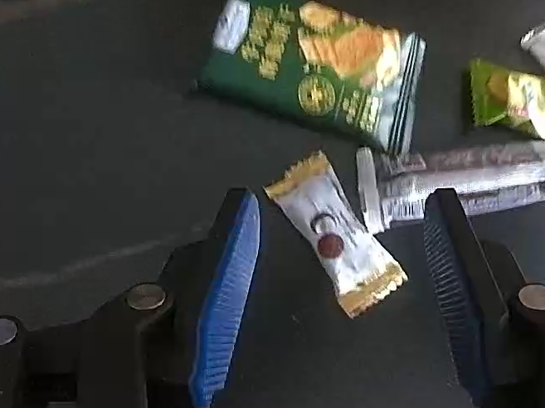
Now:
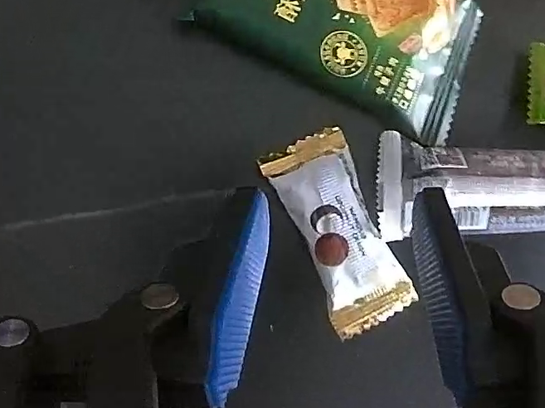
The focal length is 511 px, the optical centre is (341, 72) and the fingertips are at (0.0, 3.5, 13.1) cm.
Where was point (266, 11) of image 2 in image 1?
[252, 72]
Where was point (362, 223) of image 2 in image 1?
[351, 222]
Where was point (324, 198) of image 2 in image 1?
[318, 207]
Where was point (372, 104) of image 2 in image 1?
[345, 131]
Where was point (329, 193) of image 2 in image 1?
[322, 203]
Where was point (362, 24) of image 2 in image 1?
[327, 69]
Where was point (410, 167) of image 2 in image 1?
[381, 174]
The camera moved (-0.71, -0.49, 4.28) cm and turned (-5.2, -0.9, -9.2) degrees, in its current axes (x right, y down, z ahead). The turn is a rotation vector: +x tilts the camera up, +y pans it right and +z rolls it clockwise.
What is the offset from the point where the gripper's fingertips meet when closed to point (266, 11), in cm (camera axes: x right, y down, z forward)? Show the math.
In image 1: (252, 72)
Lens distortion: small
Corrected for the turn = (252, 72) rotated by (5.2, 0.9, 9.2) degrees = (265, 12)
Disparity in x = 265 - 266 = -1 px, too small to triangulate
Estimated depth ≈ 14.6 cm
Right of the camera = (x - centre x) × depth / focal length = (266 - 341) × 14.6 / 511 = -2.1 cm
Down from the camera = (y - centre y) × depth / focal length = (11 - 72) × 14.6 / 511 = -1.7 cm
From the fingertips = (right, down, depth) - fingertips = (-2.1, -1.7, 14.6) - (0.0, 3.5, 13.1) = (-2.1, -5.2, 1.5) cm
Between the fingers? no
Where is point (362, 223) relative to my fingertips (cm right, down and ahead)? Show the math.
In image 1: (351, 222)
Lens distortion: small
Corrected for the turn = (351, 222) rotated by (5.2, 0.9, 9.2) degrees = (339, 173)
Disparity in y = 173 - 223 = -50 px
Pixels from centre = 173 - 72 = 101 px
Depth = (focal length × move down - pixels from centre × move ahead) / disparity = (511 × (-0.49) - 101 × 4.28) / (-50) = (-250.39 - 432.28) / (-50) = -682.67 / (-50) = 13.7 cm
Right of the camera = (x - centre x) × depth / focal length = (362 - 341) × 13.7 / 511 = 0.6 cm
Down from the camera = (y - centre y) × depth / focal length = (223 - 72) × 13.7 / 511 = 4.0 cm
From the fingertips = (right, down, depth) - fingertips = (0.6, 4.0, 13.7) - (0.0, 3.5, 13.1) = (0.6, 0.5, 0.6) cm
Between the fingers? yes
